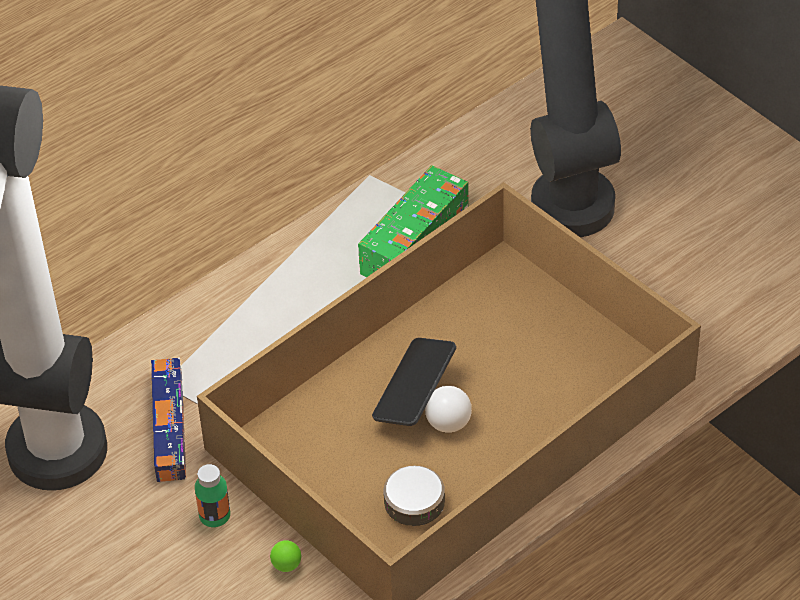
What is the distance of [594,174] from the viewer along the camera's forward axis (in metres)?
3.514

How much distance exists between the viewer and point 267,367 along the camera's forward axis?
3.290m

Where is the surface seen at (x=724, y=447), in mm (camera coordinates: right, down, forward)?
(609, 277, 4329)

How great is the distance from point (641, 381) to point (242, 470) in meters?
0.575

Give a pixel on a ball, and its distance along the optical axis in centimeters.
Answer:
(285, 556), 313.2 centimeters

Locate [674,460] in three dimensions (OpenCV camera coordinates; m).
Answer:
(0.513, 0.300, 4.312)

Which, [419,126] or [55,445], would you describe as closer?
[55,445]

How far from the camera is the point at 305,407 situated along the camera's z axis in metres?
3.351

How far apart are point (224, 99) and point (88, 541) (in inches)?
76.94

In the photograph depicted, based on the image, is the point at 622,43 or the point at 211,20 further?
the point at 211,20

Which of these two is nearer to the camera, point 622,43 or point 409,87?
point 622,43

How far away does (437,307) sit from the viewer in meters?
3.472

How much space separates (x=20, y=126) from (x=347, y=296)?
70.5 centimetres

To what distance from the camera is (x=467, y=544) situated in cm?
314.3

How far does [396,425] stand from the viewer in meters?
3.324

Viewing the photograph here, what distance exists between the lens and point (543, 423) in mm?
3318

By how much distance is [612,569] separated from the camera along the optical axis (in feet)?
13.622

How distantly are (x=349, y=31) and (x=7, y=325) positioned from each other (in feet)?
7.286
